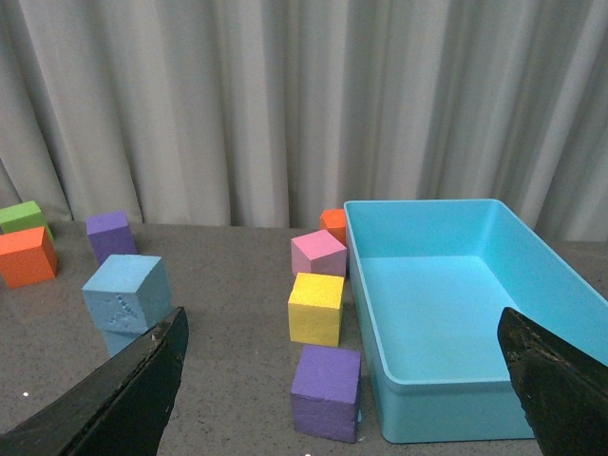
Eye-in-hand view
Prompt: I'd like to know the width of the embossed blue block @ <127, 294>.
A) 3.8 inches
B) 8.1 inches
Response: A)

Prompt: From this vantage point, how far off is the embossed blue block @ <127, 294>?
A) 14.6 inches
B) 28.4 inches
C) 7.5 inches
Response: A)

